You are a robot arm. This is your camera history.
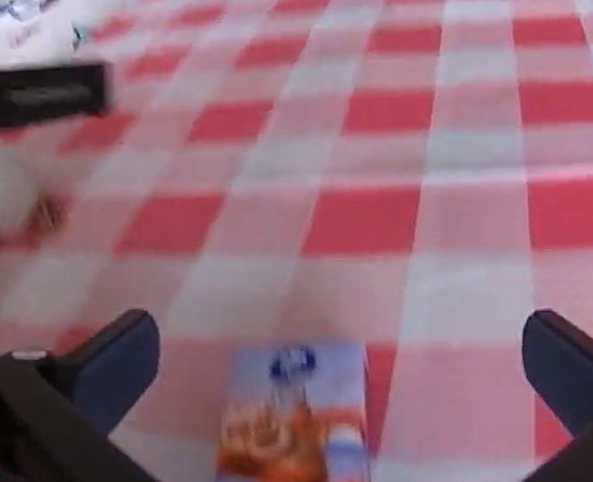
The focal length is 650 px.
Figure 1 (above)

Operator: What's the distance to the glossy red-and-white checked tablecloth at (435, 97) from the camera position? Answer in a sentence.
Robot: I'd say 374 mm.
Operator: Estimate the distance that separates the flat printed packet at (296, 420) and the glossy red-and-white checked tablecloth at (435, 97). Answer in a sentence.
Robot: It's about 240 mm.
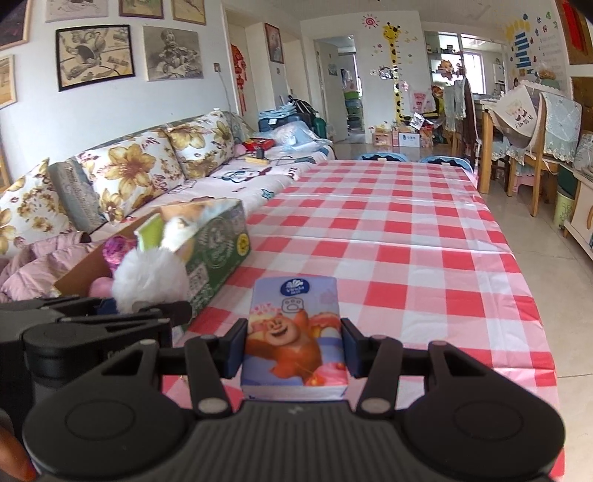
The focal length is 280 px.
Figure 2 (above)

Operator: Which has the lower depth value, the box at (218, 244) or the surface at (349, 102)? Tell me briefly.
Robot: The box at (218, 244), I think.
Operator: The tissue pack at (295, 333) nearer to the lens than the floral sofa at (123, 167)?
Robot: Yes.
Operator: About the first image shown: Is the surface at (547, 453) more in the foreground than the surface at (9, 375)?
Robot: No.
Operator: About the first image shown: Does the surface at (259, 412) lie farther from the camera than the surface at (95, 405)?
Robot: Yes.
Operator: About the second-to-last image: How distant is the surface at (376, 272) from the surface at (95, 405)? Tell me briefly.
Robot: ~185 mm
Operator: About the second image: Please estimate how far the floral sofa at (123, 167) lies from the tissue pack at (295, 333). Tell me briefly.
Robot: approx 1136 mm
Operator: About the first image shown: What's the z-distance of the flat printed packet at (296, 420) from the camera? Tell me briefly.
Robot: About 197 mm.
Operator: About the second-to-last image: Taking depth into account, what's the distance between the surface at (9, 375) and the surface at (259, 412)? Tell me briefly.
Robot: Just about 125 mm.
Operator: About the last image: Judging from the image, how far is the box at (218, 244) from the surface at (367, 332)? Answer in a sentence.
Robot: They're about 224 mm apart.
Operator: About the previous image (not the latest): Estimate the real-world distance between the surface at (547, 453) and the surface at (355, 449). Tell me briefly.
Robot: Approximately 63 mm.
